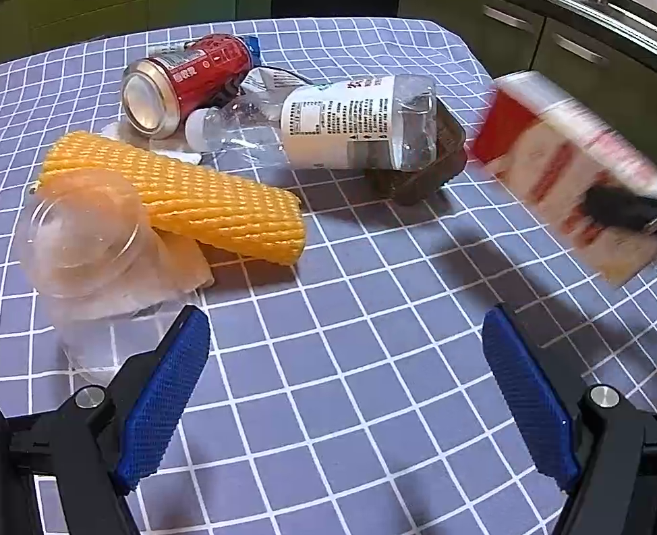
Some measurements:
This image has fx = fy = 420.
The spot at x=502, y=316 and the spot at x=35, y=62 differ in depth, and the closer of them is the spot at x=502, y=316.
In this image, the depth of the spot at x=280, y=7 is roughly 124.1 cm.
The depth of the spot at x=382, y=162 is 23.7 cm.
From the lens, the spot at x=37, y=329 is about 18.6 cm away.
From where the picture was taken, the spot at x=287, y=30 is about 43.9 cm away.
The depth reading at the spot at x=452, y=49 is 48.9 cm.
